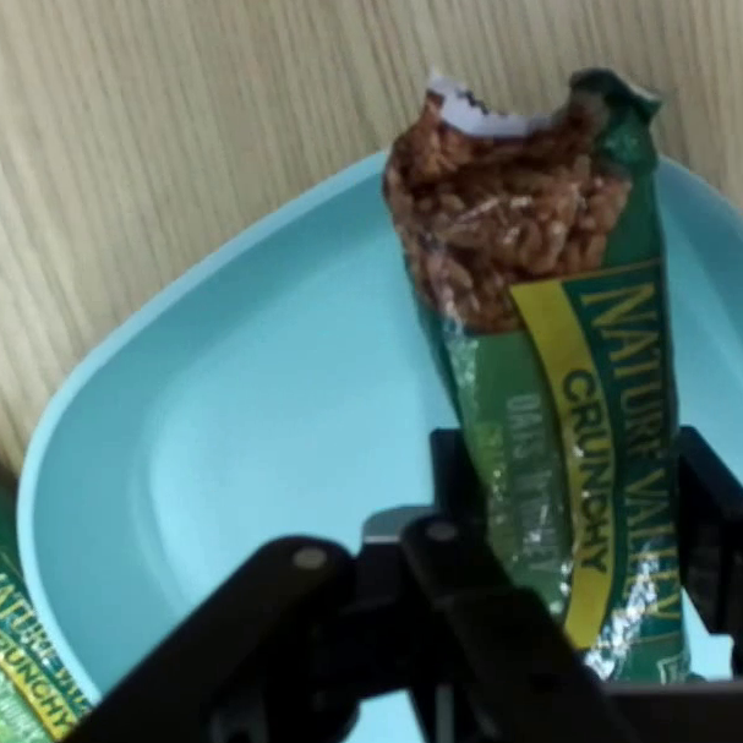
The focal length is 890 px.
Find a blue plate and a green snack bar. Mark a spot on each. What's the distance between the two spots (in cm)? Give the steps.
Blue plate: at (234, 427), depth ≈ 22.4 cm
Green snack bar: at (518, 192), depth ≈ 13.0 cm
Offset across the image ≈ 7.1 cm
Depth offset = 22.4 - 13.0 = 9.4 cm
Distance = sqrt(offset across the image^2 + depth offset^2) = sqrt(7.1^2 + 9.4^2) = 11.8 cm
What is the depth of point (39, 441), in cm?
20.1
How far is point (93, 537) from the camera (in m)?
0.222
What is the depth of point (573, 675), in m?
0.086
